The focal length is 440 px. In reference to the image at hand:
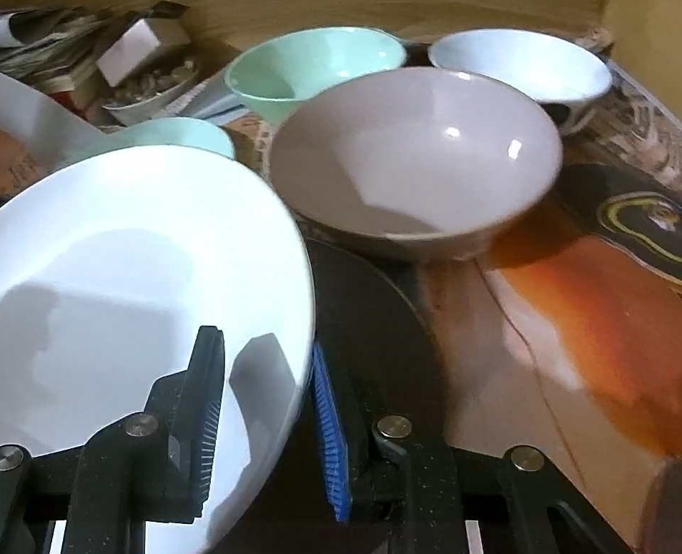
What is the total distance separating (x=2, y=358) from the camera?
14.1cm

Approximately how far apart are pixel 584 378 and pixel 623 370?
21 millimetres

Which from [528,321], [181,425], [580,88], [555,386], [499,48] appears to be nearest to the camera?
[181,425]

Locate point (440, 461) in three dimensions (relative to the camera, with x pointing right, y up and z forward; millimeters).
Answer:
(19, -33, 73)

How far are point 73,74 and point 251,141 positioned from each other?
0.19 m

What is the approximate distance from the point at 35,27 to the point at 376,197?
14.67 inches

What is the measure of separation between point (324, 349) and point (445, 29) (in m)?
0.37

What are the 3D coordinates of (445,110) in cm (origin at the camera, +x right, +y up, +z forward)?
(6.9, 10.2, 25.9)

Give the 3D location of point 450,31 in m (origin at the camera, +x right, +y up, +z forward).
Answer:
(0.113, 0.226, 0.364)

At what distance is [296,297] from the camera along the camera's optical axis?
0.403 ft

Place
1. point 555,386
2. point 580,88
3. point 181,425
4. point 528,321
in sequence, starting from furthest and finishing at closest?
point 580,88
point 528,321
point 555,386
point 181,425

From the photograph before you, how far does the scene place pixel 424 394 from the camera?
157 mm

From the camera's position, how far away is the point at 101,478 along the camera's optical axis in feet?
0.19

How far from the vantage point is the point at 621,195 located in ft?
0.79

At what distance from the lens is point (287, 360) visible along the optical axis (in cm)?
11.4

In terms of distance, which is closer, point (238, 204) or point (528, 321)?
point (238, 204)

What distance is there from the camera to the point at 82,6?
353 mm

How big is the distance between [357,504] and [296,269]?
74 mm

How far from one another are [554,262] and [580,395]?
7.6 cm

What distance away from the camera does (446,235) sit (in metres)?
0.17

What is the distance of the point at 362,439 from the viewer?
7.9 centimetres

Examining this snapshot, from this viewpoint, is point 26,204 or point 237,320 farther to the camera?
point 26,204

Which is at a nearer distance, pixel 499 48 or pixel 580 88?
pixel 580 88
